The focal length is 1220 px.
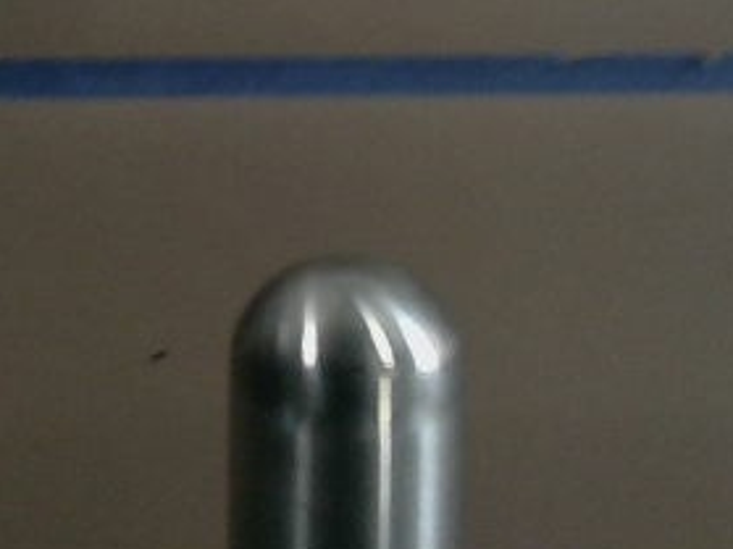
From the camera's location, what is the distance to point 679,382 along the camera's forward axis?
0.968 ft

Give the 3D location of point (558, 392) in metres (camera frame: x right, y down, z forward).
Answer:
(0.044, 0.027, 0.293)

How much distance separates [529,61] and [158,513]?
0.137 meters

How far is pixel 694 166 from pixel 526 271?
4.6cm

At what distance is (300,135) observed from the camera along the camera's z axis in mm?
286

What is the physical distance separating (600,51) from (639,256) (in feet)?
0.160

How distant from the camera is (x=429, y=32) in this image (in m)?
0.286

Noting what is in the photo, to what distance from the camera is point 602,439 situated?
11.60 inches

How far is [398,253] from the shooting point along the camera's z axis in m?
0.289

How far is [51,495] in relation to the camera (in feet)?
0.936

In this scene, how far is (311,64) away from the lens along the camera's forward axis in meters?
0.285

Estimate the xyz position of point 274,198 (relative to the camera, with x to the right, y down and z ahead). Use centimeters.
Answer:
(-2.2, -1.8, 28.6)

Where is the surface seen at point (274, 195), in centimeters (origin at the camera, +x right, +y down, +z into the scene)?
(-2.2, -1.8, 28.6)

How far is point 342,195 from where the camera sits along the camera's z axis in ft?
0.942

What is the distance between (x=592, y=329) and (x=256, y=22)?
106 millimetres

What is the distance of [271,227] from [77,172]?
4.8 cm

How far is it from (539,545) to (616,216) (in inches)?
3.08

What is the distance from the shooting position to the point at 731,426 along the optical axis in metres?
0.297
